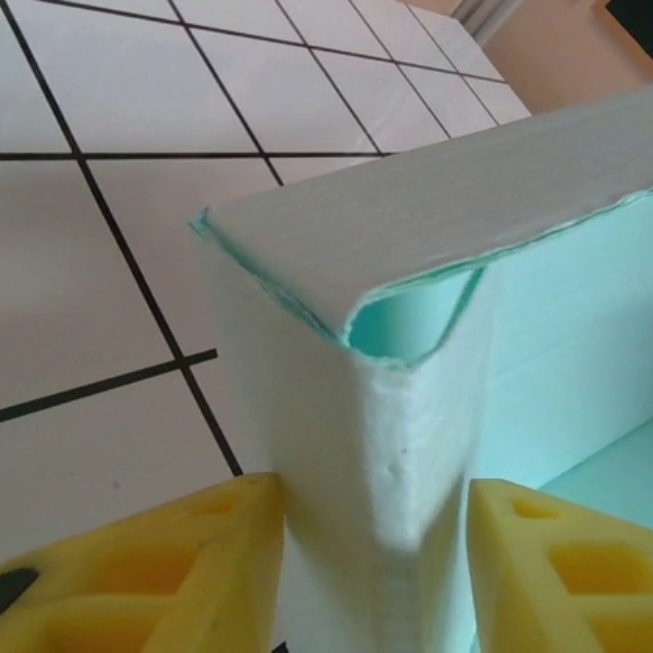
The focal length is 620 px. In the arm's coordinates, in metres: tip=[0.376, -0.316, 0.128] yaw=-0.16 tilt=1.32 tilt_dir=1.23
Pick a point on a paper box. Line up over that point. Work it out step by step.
Paper box: pixel (443, 248)
Going straight down, the gripper lands at: (375, 506)
Offset right in the picture ≈ -0.021 m (measured in the arm's xy plane; from this camera angle, the point appears right of the landing spot)
Offset up in the picture ≈ 0.007 m
Picture right, in the arm's axes = (cos(yaw), sin(yaw)) = (cos(-0.16), sin(-0.16)) = (0.987, -0.159)
Picture up, in the arm's axes = (-sin(yaw), cos(yaw)) = (0.159, 0.987)
Move = offset right × picture right + offset up × picture up = -0.021 × (0.987, -0.159) + 0.007 × (0.159, 0.987) = (-0.020, 0.010) m
Target = tip + move = (0.376, -0.316) + (-0.020, 0.010) = (0.356, -0.306) m
Length of the move = √((-0.020)² + 0.010²) = 0.022 m
Already lined up (within 0.02 m)? 0.022 ≥ 0.02, so no
